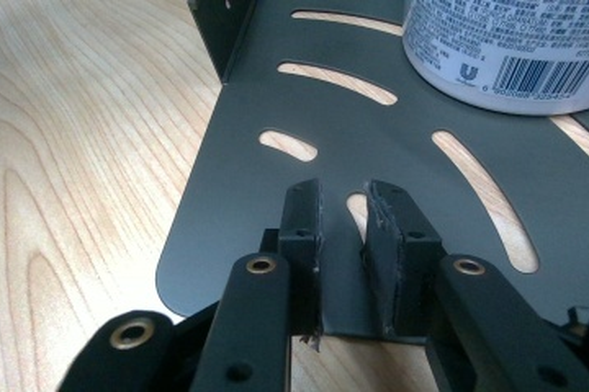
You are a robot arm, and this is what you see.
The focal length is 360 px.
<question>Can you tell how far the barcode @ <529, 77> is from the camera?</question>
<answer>11.1 cm</answer>
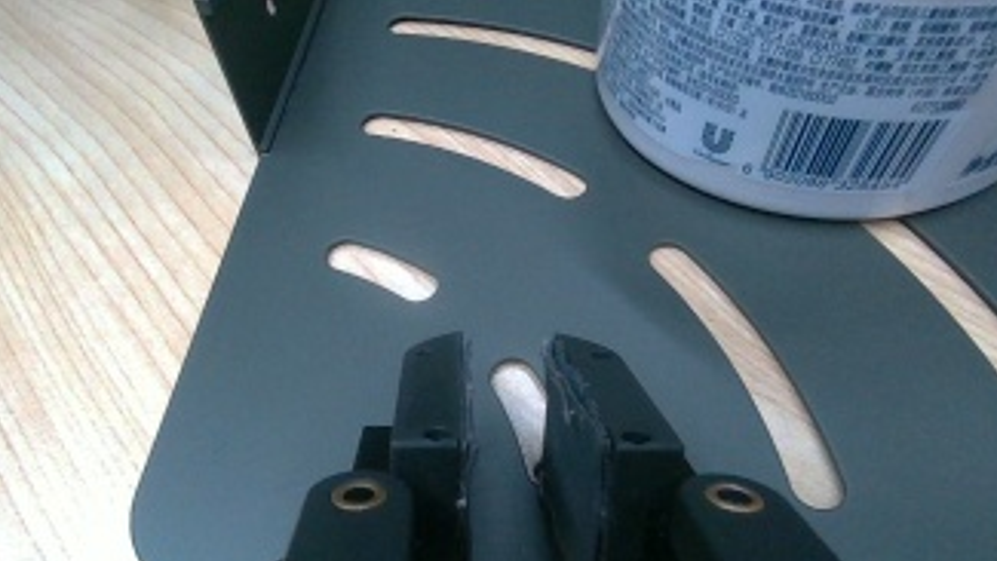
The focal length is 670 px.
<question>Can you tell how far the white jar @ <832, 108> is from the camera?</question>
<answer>10.8 cm</answer>
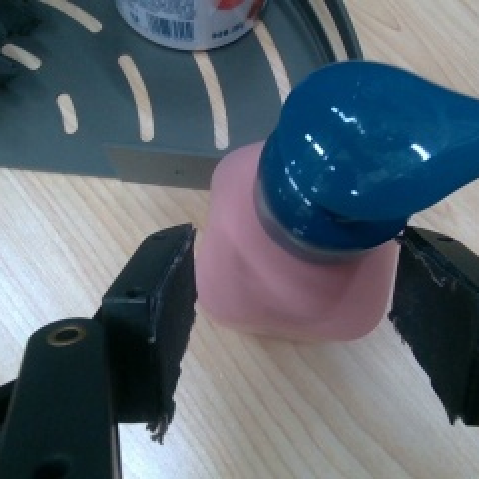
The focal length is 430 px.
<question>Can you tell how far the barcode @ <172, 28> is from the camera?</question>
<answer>22.8 cm</answer>
